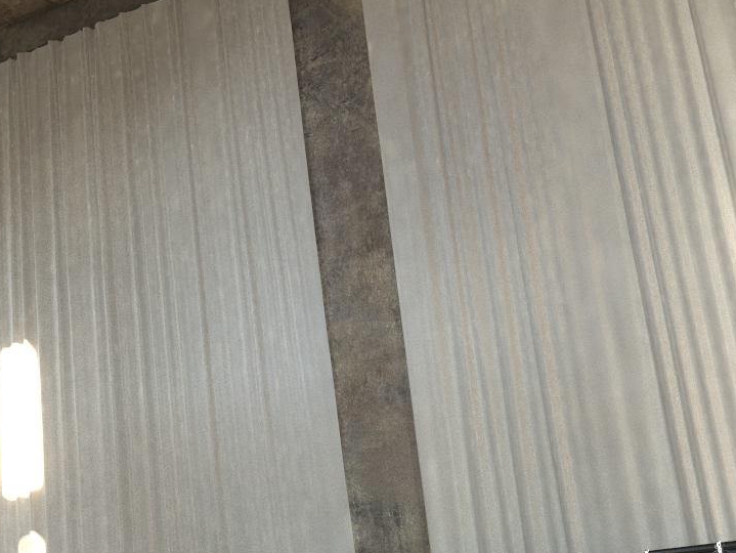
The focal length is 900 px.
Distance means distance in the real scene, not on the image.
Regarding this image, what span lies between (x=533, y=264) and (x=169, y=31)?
19.7 feet

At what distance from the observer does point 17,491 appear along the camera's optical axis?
37.3 feet

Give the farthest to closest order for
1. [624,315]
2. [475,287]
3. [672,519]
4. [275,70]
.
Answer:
[275,70]
[475,287]
[624,315]
[672,519]

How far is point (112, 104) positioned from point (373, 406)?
5597 mm

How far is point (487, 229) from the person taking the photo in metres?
9.79

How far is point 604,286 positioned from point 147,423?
5.63m

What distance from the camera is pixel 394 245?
1021 centimetres

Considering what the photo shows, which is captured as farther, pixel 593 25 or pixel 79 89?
pixel 79 89

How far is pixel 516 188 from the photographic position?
32.0ft

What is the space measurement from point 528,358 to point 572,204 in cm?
168

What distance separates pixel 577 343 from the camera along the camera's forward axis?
915cm

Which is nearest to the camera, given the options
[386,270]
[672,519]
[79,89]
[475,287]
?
[672,519]

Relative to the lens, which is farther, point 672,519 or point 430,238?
point 430,238

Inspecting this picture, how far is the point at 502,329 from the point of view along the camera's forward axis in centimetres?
944

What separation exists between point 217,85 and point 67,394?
440 cm

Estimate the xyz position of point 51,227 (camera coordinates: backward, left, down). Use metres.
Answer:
(-12.24, 4.27, -0.65)

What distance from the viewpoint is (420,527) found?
9.46 m

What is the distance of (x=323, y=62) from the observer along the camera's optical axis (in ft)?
37.3

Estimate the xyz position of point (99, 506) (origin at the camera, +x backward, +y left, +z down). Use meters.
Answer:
(-10.89, 3.32, 2.84)

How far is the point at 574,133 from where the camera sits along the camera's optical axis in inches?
383

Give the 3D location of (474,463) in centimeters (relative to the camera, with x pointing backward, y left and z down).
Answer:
(-920, -111, 194)

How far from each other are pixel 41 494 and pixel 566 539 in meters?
6.70

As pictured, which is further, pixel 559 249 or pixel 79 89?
pixel 79 89
